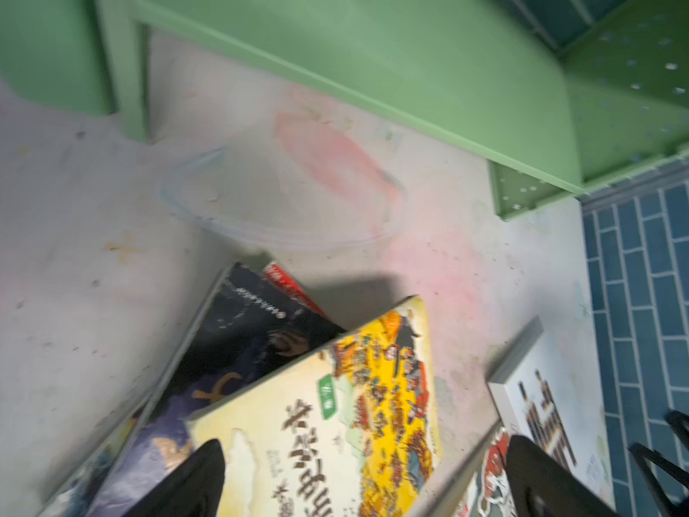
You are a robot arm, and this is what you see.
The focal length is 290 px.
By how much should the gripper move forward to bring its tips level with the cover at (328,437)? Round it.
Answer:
I'd say 8 centimetres.
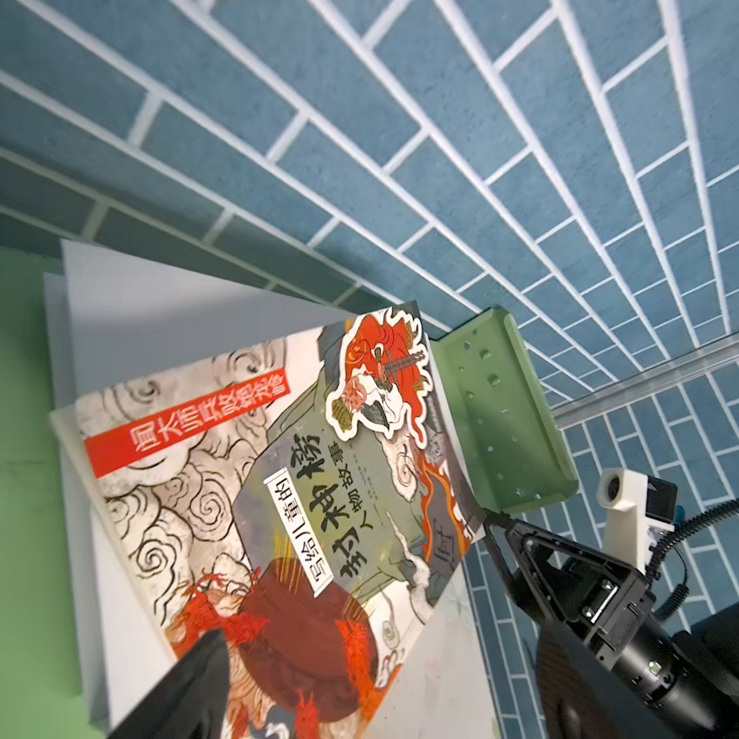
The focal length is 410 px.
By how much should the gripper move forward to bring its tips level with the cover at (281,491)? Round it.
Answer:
I'd say 9 centimetres.
